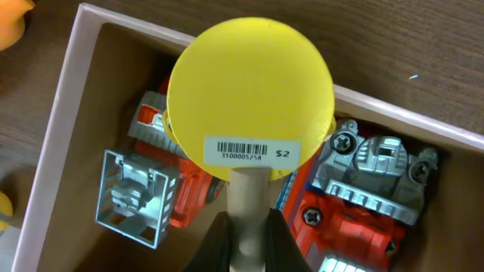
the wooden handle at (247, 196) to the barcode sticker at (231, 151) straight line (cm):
1.6
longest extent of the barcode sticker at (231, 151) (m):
0.031
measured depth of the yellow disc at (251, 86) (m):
0.075
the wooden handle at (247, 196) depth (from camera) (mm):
80
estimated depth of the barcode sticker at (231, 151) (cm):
8.0
